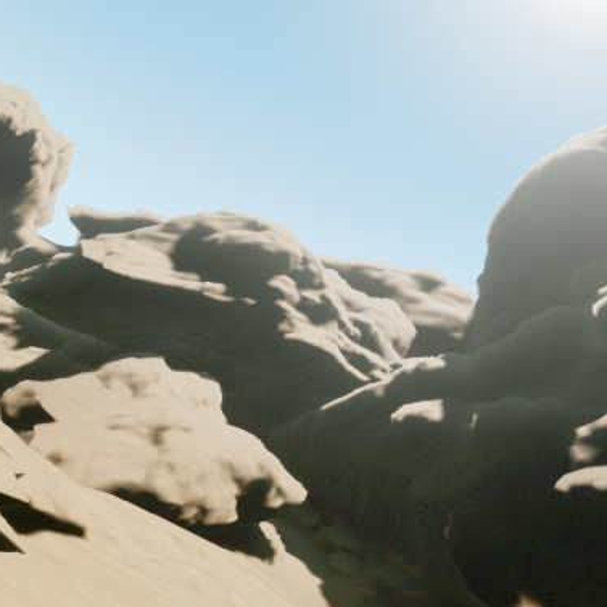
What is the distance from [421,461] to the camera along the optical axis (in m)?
39.3

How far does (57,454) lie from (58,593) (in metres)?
23.7

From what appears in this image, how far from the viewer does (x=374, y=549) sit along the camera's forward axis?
128ft

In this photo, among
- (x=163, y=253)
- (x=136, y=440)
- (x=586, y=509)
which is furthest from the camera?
(x=163, y=253)

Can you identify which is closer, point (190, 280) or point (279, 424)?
point (190, 280)

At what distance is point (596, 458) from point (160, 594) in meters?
23.6

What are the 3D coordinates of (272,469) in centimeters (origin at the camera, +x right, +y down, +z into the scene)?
(-189, 1096, 3327)

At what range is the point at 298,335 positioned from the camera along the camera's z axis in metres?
52.0

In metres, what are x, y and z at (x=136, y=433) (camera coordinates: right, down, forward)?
(-9.31, 7.59, 30.25)

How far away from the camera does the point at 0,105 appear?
70339 millimetres

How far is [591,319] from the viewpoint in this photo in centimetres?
3920

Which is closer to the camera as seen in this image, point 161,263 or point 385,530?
point 385,530

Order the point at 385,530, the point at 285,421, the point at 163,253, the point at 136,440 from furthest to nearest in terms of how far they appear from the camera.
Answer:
the point at 285,421
the point at 163,253
the point at 385,530
the point at 136,440

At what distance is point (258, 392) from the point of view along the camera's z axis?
59013 millimetres

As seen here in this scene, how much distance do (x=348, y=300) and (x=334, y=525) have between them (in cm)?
3815

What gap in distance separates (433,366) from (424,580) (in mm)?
21953

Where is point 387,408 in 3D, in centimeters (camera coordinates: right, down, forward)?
(799, 1001, 4715)

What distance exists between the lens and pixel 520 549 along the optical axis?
23.2 metres

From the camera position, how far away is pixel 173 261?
49.8 meters

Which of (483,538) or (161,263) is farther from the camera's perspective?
(161,263)

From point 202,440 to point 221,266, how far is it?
2327 cm

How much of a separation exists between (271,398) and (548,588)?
133ft

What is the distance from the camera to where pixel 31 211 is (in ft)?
262
